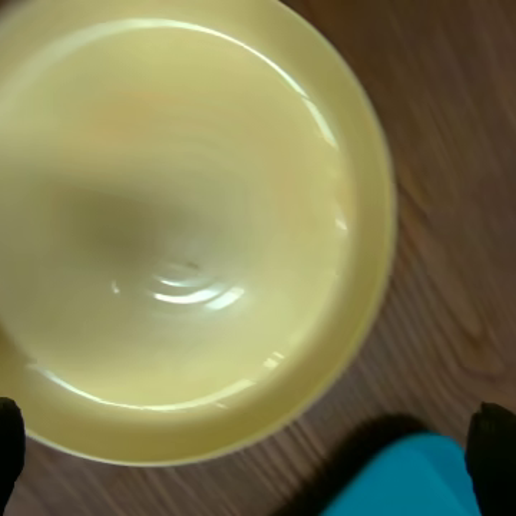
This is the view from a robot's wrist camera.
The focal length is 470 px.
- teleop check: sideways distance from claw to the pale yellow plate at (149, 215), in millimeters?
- Estimate: 40 millimeters to the left.
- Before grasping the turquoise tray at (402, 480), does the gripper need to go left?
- No.
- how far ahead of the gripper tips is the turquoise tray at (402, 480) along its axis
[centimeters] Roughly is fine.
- Around 11 centimeters forward.
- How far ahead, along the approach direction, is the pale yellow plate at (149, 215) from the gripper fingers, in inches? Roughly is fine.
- 4 inches from the fingertips.
